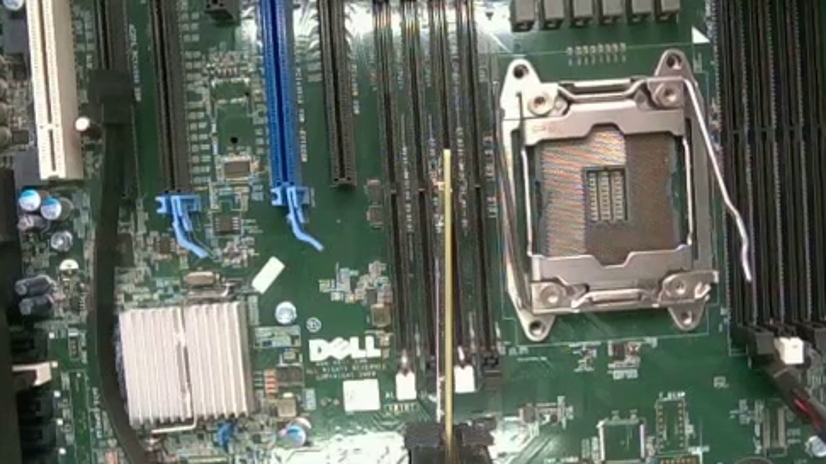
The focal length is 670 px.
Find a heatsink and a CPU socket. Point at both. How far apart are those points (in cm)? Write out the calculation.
Heatsink: pixel (184, 352), depth ≈ 24.6 cm
CPU socket: pixel (605, 165), depth ≈ 24.5 cm
Difference across the image ≈ 16.9 cm
Depth difference = 24.6 - 24.5 = 0.1 cm
Distance = sqrt(difference across the image^2 + depth difference^2) = sqrt(16.9^2 + 0.1^2) = 16.9 cm
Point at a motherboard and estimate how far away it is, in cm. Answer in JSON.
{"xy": [383, 33], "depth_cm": 24.5}
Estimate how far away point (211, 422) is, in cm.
25.1
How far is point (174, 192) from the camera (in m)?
0.240
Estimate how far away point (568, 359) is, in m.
0.251
